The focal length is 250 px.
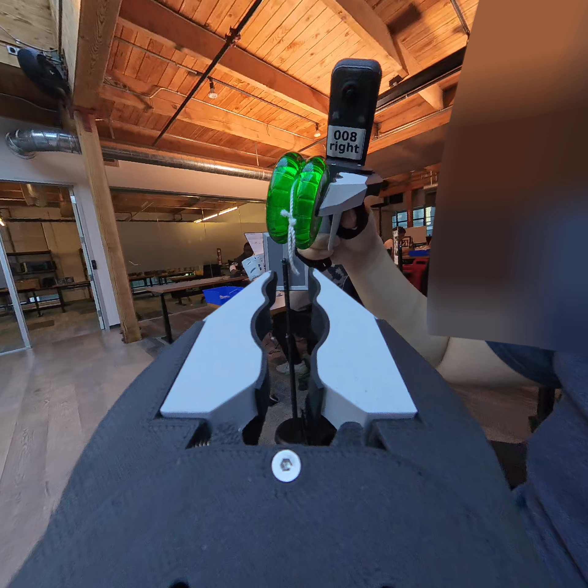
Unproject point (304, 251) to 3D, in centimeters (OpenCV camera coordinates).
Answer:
(1.2, -4.7, 27.5)

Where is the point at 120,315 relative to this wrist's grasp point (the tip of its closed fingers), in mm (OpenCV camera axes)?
(-2337, 305, 3165)

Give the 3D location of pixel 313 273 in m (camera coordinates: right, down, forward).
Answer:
(0.010, -0.010, 0.125)

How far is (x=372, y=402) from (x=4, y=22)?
466.8 centimetres

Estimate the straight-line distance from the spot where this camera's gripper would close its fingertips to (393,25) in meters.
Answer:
4.215

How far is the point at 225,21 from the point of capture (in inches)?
101.73

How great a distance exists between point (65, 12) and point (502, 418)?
14.820ft

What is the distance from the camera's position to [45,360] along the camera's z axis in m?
3.018

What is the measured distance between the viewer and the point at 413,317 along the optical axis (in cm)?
33.2

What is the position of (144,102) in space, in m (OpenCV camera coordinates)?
(-2.025, -2.593, 3.339)

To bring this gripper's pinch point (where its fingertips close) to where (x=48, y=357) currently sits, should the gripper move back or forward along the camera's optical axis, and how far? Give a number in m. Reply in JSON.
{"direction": "forward", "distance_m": 2.976}

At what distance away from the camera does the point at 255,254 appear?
2232 millimetres

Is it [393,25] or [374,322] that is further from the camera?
[393,25]

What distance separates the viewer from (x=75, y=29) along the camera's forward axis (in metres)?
2.012

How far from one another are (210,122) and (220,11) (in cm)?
162.1

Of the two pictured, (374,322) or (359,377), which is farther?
(374,322)

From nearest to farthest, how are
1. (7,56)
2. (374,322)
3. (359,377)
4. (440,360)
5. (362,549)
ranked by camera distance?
1. (362,549)
2. (359,377)
3. (374,322)
4. (440,360)
5. (7,56)

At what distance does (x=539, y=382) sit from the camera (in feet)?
0.899

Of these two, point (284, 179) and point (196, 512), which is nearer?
point (196, 512)

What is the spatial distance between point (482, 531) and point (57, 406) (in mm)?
2804

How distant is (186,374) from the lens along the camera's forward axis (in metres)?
0.074

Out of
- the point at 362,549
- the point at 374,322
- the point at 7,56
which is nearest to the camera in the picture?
the point at 362,549

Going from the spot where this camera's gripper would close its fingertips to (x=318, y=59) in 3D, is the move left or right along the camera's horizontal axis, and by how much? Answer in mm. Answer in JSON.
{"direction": "right", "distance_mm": 318}

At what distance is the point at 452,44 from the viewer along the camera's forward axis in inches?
125.17

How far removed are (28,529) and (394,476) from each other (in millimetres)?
1730

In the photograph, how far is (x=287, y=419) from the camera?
5.030ft

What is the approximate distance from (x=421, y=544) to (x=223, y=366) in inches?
2.32
